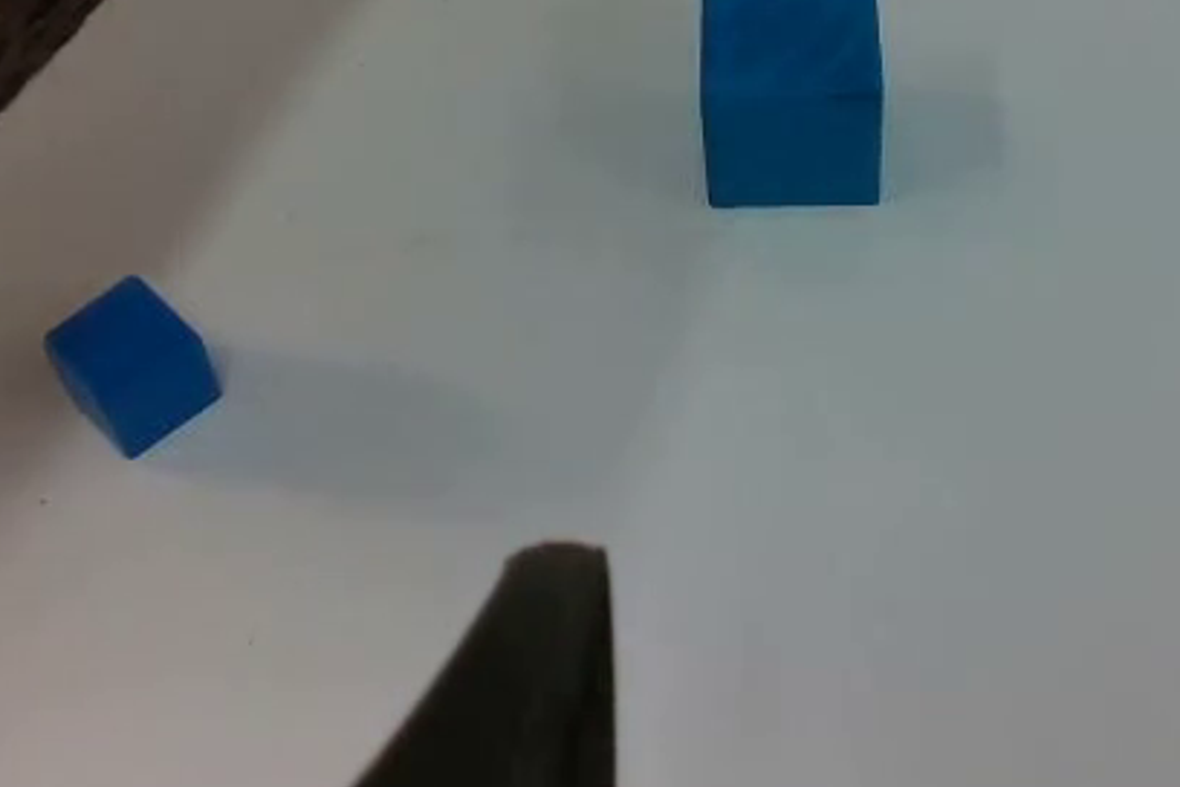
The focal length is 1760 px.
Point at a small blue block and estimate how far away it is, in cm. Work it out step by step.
Location: (788, 33)
Endpoints: (701, 86), (880, 86)
Size in the image = 880 - 701 = 179 px
True size ≈ 4.8 cm
Distance = focal length · true size / size in the image = 1760 · 4.8 / 179 = 47.2 cm
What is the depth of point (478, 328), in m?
0.483
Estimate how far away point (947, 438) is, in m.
0.453
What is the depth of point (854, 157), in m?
0.488
